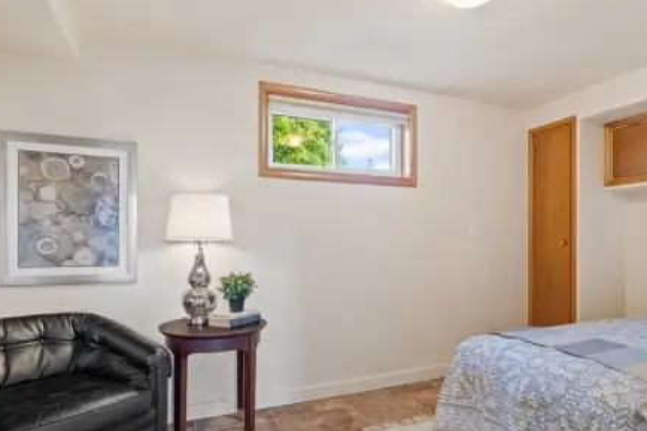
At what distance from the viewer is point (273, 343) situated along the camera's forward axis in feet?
9.74

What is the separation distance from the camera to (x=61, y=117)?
2.62m

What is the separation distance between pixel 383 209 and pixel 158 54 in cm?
186

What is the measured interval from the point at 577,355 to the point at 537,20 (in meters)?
1.78

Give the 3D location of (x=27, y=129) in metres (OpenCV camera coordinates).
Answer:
(-1.66, -0.48, 2.55)

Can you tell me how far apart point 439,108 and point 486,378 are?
89.3 inches

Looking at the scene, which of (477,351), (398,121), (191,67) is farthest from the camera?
(398,121)

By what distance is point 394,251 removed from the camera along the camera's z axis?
133 inches

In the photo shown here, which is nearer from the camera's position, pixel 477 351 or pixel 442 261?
pixel 477 351

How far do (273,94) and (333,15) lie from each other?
84 centimetres

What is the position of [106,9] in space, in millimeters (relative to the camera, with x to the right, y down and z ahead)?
(-1132, -1070, 2401)

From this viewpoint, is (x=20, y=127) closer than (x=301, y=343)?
Yes

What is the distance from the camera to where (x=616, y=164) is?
11.3 ft

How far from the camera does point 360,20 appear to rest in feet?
8.06

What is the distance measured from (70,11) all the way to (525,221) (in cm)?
369

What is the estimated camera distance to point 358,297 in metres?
3.24

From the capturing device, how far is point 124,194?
2.68m

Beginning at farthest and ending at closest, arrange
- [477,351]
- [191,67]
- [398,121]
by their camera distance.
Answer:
[398,121] > [191,67] > [477,351]

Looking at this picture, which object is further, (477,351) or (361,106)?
(361,106)

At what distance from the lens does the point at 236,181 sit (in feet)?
9.67

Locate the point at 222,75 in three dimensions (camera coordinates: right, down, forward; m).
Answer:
(-0.66, -0.92, 2.97)

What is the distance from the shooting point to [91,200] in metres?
2.61

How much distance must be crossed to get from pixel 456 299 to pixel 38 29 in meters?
3.31
